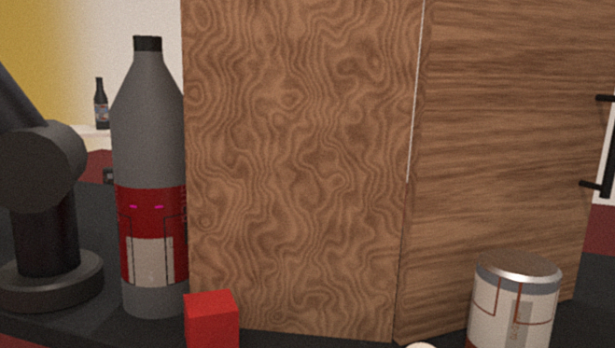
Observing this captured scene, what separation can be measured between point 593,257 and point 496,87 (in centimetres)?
45.5

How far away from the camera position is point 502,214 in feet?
1.68

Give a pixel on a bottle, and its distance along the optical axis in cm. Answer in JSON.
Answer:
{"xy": [150, 185], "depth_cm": 48.6}

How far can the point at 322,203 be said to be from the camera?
1.541 ft

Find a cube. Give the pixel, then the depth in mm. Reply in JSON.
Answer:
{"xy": [211, 325], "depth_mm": 448}

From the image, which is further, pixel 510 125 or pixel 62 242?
pixel 62 242

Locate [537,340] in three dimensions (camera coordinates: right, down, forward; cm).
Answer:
(21.1, 15.3, 43.0)

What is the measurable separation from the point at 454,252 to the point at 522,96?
0.570ft

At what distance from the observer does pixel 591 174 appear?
0.56m

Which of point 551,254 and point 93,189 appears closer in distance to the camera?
point 551,254

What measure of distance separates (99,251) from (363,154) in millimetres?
467

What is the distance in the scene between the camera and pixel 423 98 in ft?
1.41

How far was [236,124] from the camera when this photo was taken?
46.0cm

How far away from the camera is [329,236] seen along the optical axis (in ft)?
1.56

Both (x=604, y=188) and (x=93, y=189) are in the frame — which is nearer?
(x=604, y=188)

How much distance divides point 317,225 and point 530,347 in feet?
0.75

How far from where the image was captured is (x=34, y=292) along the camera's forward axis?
510 mm

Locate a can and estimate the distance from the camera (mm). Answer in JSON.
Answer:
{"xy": [511, 313], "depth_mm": 425}

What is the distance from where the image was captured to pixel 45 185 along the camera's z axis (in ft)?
1.63

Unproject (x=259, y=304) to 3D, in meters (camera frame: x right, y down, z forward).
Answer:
(-0.052, 0.143, 0.503)
